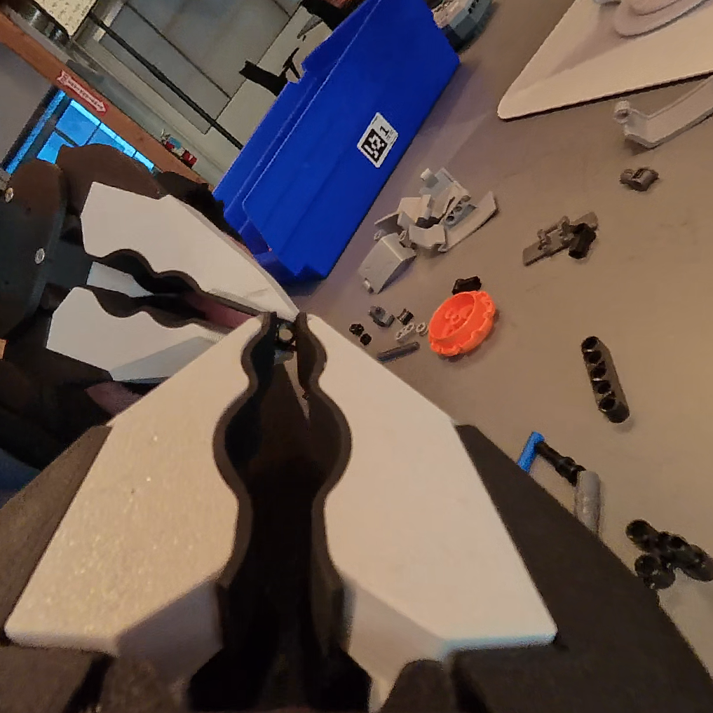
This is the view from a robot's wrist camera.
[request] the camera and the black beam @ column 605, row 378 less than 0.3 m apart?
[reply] Yes.
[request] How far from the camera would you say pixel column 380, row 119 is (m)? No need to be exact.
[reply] 0.53 m.
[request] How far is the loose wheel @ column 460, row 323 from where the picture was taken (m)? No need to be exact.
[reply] 0.31 m.
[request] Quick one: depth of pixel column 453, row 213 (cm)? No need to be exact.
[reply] 39 cm.
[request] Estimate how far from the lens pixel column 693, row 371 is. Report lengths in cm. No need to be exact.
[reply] 21 cm.
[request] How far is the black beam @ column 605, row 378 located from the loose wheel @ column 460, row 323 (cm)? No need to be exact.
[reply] 10 cm.
